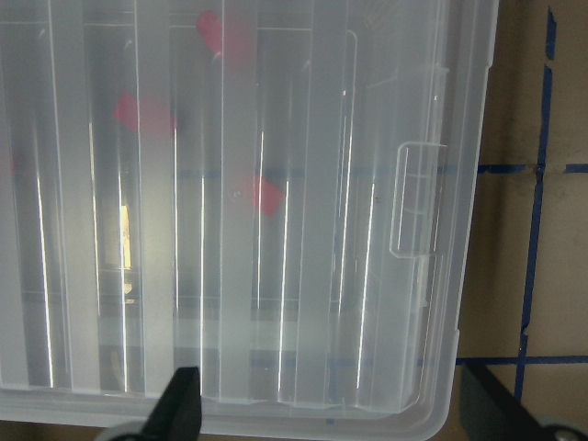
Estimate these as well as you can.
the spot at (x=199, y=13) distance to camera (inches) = 12.2
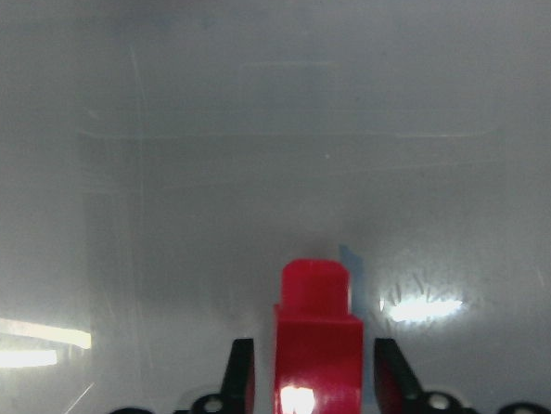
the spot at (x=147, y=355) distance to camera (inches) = 7.4
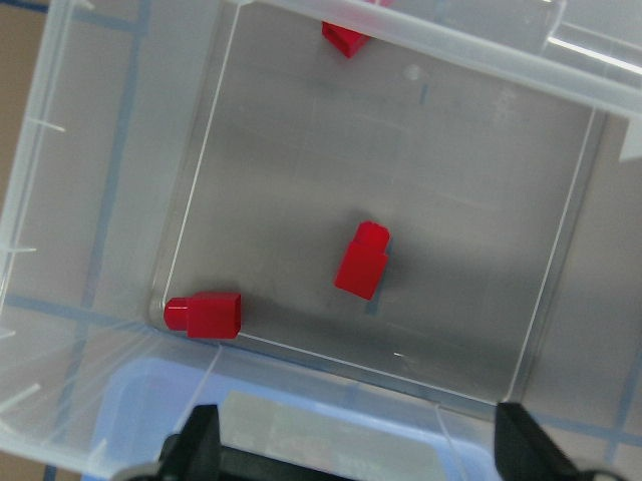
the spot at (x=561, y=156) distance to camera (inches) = 15.1
